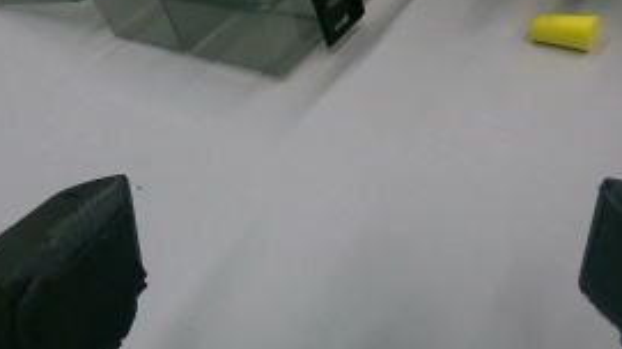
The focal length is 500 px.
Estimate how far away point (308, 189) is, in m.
0.17
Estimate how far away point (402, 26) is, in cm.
22.9
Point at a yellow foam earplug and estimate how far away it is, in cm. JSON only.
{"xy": [561, 30], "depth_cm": 19.1}
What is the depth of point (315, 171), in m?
0.18
